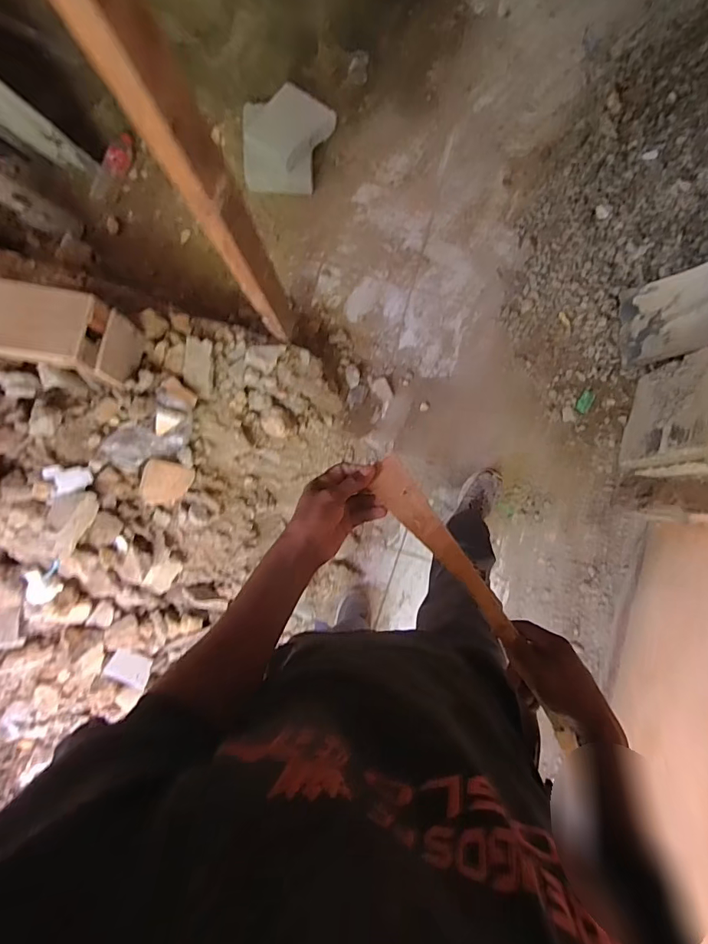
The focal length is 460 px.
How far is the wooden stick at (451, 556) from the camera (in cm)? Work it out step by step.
Edges: (376, 462), (579, 745)
True span ~ 42.9 cm
Apparent span = sqrt((579 - 376)**2 + (745 - 462)**2) = 348 px
Depth = focal length * true span / apparent span = 460 * 42.9 / 348 = 56.7 cm
